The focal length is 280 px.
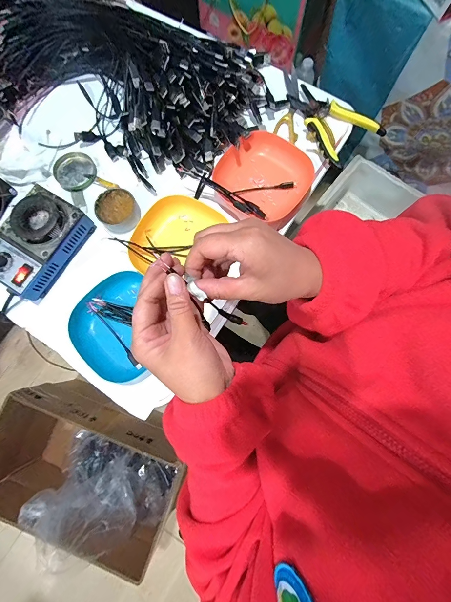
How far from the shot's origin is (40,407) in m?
0.65

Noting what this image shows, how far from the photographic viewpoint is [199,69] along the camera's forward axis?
0.42 metres

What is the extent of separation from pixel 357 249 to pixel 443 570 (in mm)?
210

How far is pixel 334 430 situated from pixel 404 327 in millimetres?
111

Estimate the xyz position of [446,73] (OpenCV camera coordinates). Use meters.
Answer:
(0.428, -0.440, 0.550)

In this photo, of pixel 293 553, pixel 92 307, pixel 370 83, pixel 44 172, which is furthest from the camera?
pixel 370 83

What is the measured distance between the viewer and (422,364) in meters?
0.22

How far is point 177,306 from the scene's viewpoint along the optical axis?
0.790 ft

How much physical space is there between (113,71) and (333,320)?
550 millimetres

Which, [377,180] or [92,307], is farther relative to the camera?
[377,180]

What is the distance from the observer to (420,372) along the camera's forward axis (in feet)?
0.71

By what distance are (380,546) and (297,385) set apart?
15.0 cm

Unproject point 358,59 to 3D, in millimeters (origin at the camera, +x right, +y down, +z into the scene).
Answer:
(295, -532, 629)

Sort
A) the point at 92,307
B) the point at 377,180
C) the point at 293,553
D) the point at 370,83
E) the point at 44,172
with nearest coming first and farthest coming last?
the point at 293,553
the point at 92,307
the point at 44,172
the point at 370,83
the point at 377,180

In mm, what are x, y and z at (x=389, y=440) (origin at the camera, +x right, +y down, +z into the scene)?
(117, 99, 203)

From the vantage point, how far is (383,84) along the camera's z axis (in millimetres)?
644

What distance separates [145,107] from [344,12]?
0.47 m

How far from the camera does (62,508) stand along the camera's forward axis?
628 mm

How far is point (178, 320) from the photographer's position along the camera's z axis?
9.33 inches

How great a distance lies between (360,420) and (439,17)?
688mm

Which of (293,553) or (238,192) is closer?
(293,553)

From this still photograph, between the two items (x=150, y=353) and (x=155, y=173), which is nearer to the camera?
(x=150, y=353)

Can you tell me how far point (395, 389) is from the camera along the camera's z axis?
221mm
